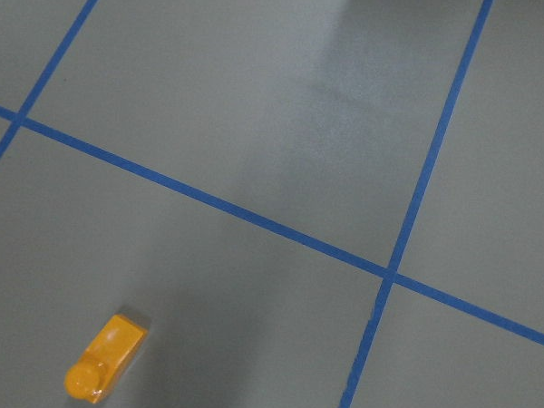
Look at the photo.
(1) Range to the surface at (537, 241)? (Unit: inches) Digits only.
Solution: 16.4
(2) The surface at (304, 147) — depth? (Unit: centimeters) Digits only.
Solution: 42.6
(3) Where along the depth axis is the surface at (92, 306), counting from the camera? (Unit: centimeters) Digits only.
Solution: 38.4
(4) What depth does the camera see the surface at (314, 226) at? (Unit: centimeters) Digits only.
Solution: 41.0
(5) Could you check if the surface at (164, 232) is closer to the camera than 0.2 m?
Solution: no
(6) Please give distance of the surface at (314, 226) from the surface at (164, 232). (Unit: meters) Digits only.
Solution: 0.145
